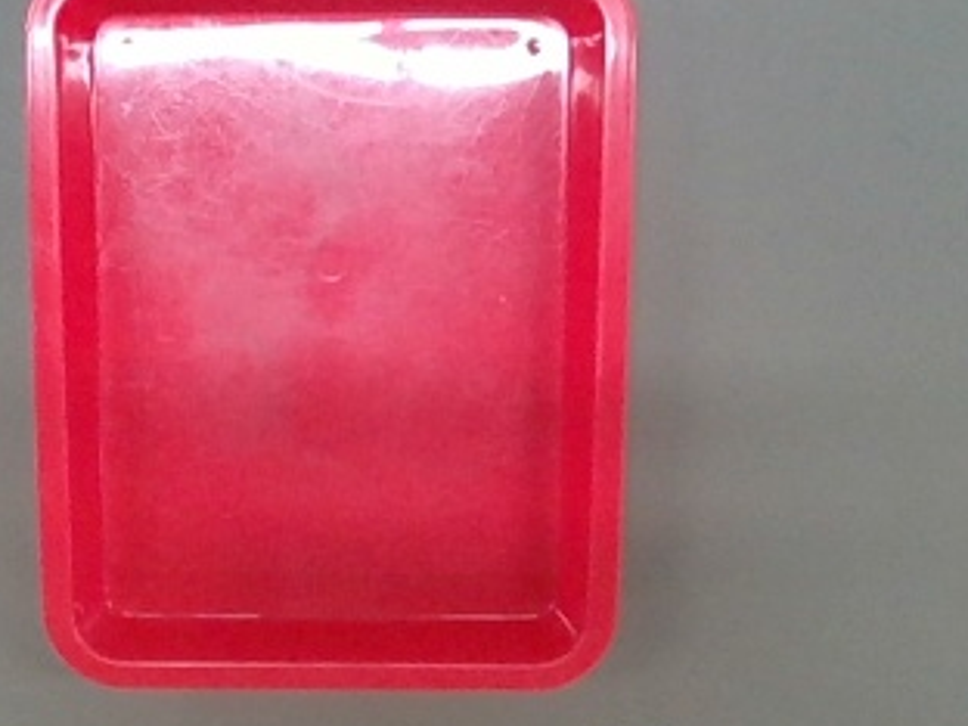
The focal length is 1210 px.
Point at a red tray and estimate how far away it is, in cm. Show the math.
Location: (327, 178)
Edges: (35, 319), (625, 319)
Size in pixels = 625 - 35 = 590 px
Real size: about 26.3 cm
Distance = focal length * real size / size in pixels = 1210 * 26.3 / 590 = 53.9 cm
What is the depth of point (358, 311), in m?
0.56
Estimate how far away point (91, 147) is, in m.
0.55
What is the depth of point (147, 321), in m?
0.56
